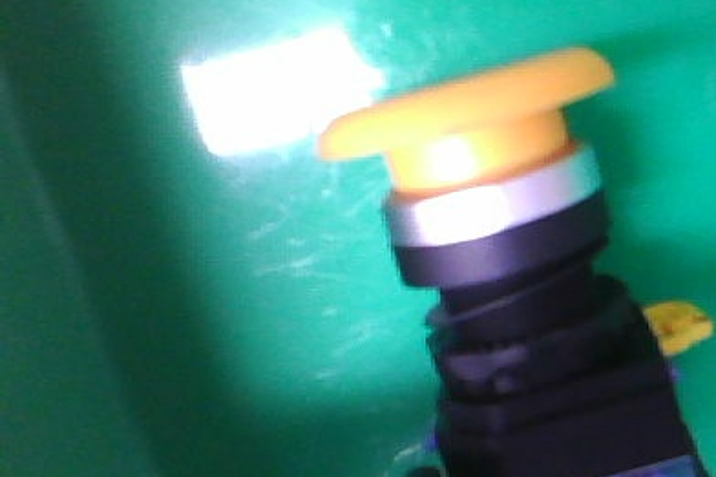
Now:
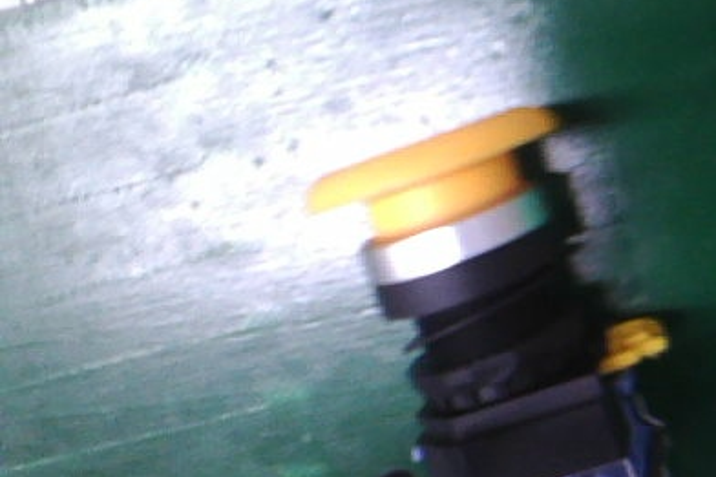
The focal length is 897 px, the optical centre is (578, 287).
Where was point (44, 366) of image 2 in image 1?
out of view
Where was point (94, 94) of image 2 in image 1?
out of view
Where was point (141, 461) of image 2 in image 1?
out of view
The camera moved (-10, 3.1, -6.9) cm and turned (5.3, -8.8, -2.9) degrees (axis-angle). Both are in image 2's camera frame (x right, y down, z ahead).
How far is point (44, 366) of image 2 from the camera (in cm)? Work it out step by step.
Same point in image 1: out of view, so can't triangulate
Depth ~ 16.6 cm
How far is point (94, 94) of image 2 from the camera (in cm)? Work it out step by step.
Same point in image 1: out of view, so can't triangulate
Depth ~ 15.6 cm
